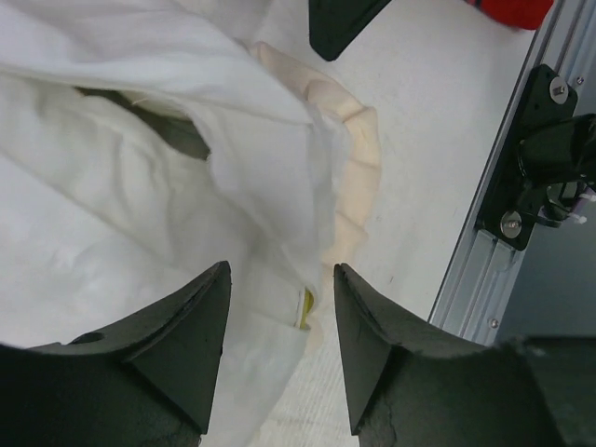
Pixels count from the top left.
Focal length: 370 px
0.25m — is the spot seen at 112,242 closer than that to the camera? yes
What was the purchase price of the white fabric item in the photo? The photo cannot show this.
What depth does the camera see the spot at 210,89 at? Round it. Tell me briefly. The spot at 210,89 appears at a camera distance of 0.15m.
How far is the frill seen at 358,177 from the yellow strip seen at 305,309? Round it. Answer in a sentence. The distance of the frill seen at 358,177 from the yellow strip seen at 305,309 is about 0.15m.
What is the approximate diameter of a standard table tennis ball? About 40 millimetres.
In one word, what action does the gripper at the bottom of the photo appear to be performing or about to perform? Grasping.
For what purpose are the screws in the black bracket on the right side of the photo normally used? Fastening parts together.
